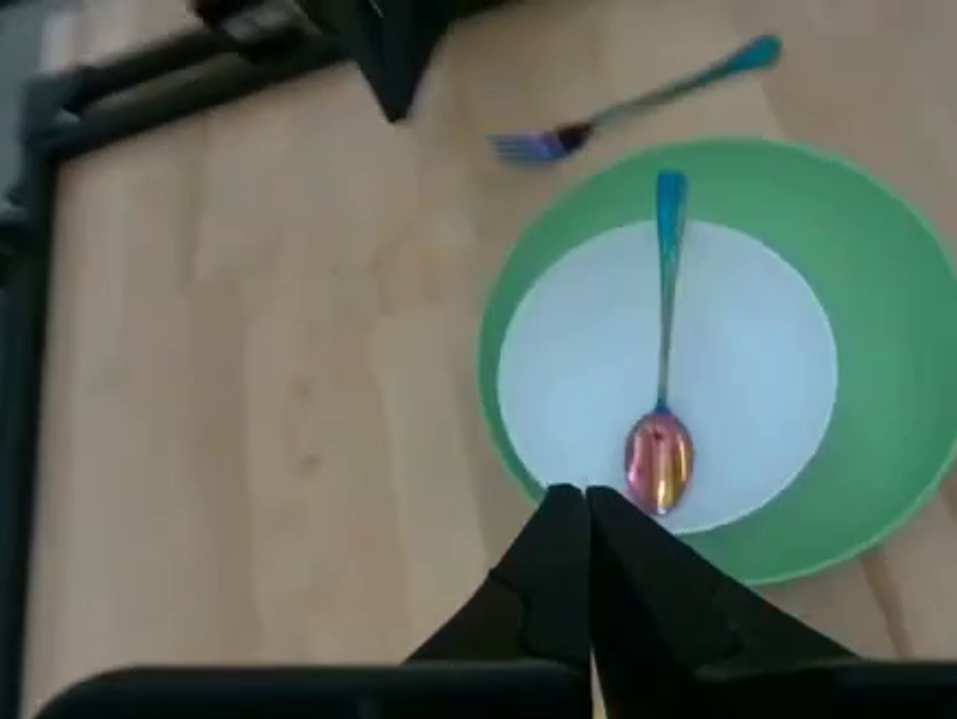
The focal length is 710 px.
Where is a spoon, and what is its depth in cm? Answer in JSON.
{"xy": [660, 444], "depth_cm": 36.6}
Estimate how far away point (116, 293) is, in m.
0.521
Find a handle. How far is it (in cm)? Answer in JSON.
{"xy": [671, 186], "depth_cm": 36.6}
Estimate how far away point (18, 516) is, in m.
0.461
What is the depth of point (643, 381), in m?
0.386
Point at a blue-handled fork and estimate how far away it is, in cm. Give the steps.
Pixel: (525, 149)
Endpoints: (501, 156), (779, 53)
Size in the image = √((779 - 501)² + (156 - 53)²) = 296 px
Physical size ≈ 19.6 cm
Distance from the camera = focal length × physical size / size in the image = 710 × 19.6 / 296 = 47.0 cm
